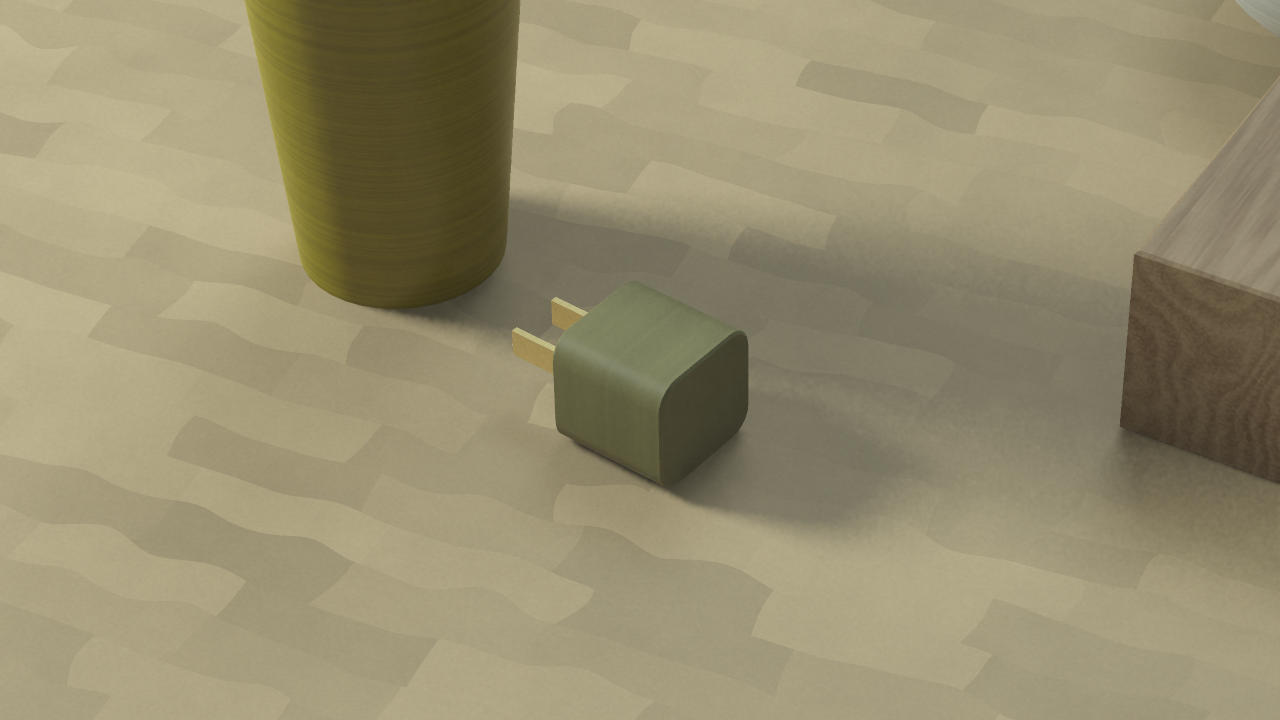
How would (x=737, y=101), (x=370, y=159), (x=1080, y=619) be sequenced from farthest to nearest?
1. (x=737, y=101)
2. (x=370, y=159)
3. (x=1080, y=619)

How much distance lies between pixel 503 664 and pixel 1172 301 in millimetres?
151

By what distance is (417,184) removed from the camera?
0.751 m

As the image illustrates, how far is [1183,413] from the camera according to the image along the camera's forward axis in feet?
2.385

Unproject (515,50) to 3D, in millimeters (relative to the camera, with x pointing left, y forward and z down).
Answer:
(26, 754, -65)

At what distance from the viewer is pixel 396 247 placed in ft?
2.501

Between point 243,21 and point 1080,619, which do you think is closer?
point 1080,619

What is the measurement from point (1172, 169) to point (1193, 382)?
0.100 metres

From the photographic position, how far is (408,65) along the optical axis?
0.729 m

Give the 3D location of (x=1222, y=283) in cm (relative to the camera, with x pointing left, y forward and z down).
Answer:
(-11.4, 70.2, -1.5)

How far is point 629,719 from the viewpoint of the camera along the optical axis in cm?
67.7

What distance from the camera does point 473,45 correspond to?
73.4 cm

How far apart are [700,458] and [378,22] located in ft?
0.360

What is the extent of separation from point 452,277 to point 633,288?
0.055 m

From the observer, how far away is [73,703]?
683 millimetres

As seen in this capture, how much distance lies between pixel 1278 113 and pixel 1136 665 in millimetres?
131

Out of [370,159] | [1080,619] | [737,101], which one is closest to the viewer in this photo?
[1080,619]

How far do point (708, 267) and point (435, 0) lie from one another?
3.94 inches

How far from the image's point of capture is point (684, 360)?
0.716 m

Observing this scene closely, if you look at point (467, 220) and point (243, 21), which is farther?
point (243, 21)

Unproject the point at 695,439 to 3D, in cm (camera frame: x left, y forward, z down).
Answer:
(-1.1, 72.6, 1.6)

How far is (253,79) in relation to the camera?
2.769 ft
